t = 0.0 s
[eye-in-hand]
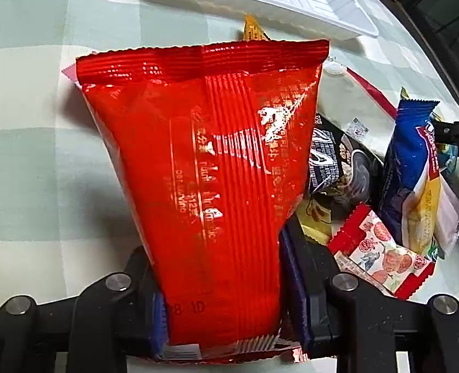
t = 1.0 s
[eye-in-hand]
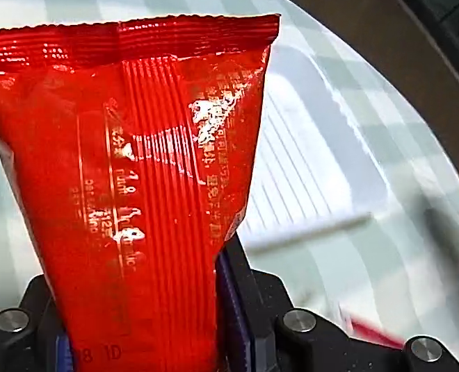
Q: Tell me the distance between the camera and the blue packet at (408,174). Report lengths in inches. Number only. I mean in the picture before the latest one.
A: 6.7
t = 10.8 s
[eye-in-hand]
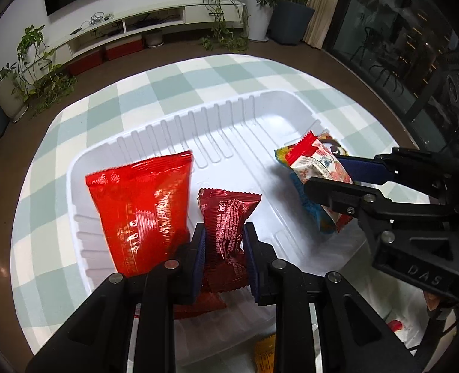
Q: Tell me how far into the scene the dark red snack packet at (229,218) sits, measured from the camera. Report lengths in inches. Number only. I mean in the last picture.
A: 4.3
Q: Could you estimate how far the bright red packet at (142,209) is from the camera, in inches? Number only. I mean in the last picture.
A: 3.7
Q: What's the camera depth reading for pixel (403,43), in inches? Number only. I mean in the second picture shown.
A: 79.7
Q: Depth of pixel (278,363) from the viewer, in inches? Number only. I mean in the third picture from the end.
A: 5.9
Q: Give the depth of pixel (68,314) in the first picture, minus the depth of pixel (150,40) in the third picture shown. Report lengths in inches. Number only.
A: -41.5
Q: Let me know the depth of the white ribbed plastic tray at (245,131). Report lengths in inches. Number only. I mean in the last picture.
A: 7.9
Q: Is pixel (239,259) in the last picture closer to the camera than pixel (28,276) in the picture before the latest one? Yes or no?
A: yes
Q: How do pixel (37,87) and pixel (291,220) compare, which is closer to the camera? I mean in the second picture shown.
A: pixel (37,87)
